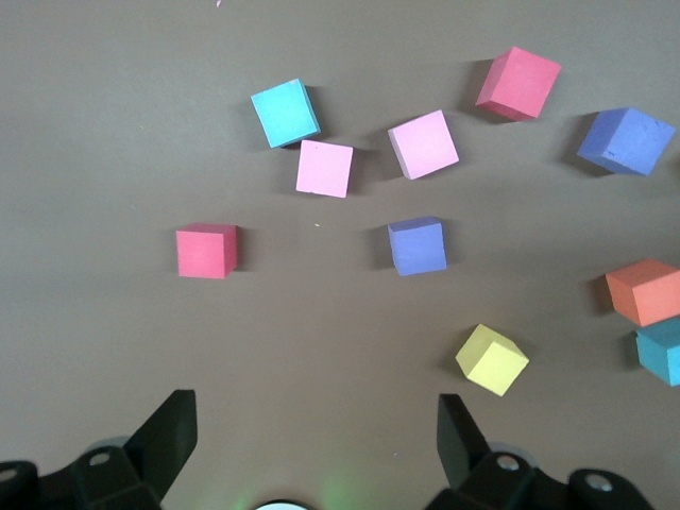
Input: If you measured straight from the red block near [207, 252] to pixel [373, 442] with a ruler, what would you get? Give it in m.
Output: 0.395 m
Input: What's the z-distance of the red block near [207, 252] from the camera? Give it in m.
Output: 0.512 m
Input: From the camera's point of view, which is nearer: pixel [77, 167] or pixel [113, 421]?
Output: pixel [77, 167]
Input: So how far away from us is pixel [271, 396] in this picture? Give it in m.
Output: 0.632 m
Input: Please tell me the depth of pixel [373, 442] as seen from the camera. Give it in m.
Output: 0.651 m
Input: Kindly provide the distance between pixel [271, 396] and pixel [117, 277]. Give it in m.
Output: 0.286 m
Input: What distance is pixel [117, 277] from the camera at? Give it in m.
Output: 0.585 m
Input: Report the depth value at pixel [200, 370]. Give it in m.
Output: 0.623 m
